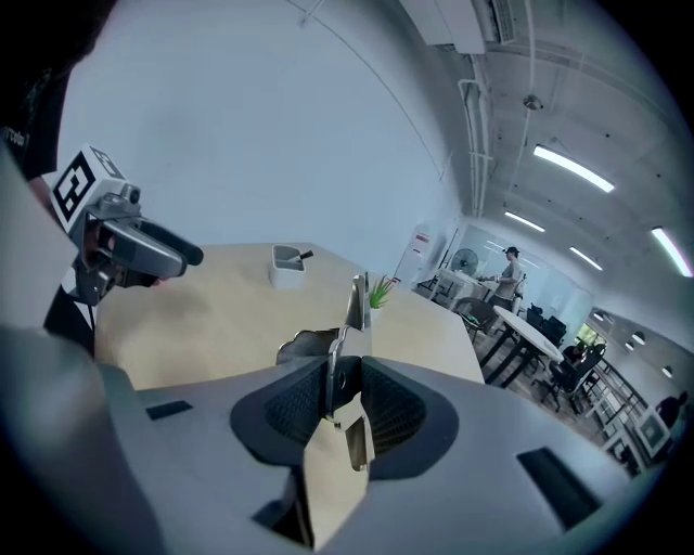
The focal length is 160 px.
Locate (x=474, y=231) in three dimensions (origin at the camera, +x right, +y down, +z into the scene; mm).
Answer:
(3735, -1294, 3982)

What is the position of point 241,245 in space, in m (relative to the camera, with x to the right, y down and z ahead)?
(-0.453, -0.131, 0.632)

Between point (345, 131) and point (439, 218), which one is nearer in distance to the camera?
point (345, 131)

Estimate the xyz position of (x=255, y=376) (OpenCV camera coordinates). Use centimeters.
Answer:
(-4.7, 5.2, 7.1)

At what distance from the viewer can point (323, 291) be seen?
20.38 inches

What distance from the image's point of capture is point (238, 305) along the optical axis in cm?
32.1

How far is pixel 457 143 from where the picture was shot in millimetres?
2188

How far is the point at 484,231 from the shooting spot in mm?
3803

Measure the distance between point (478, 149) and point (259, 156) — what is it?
3088mm

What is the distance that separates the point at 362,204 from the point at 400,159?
0.691m

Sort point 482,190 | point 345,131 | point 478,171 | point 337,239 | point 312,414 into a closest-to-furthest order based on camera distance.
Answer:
point 312,414, point 345,131, point 337,239, point 478,171, point 482,190

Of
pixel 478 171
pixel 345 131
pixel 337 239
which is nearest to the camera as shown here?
pixel 345 131

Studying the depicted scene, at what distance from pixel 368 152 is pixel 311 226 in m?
0.746

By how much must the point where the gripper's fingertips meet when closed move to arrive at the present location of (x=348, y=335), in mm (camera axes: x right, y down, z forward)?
(9, -10, 8)

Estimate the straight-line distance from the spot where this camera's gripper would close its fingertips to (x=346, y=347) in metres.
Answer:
0.008

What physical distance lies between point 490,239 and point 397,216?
3947 millimetres

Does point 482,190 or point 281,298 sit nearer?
point 281,298

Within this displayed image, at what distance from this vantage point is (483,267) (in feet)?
12.600

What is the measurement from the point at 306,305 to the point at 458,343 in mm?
526

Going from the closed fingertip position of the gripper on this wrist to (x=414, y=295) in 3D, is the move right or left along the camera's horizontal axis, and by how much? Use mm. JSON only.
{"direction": "right", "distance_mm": 357}

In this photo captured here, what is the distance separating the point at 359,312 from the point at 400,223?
2.099 m

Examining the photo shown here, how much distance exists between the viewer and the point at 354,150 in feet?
3.306

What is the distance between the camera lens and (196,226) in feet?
1.952

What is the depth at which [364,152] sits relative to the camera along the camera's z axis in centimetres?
108.0

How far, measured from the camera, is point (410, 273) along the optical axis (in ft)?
8.150

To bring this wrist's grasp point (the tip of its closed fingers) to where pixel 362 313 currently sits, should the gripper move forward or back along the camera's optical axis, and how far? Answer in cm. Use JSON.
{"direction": "forward", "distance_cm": 2.2}

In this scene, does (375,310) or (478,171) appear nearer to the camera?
(375,310)
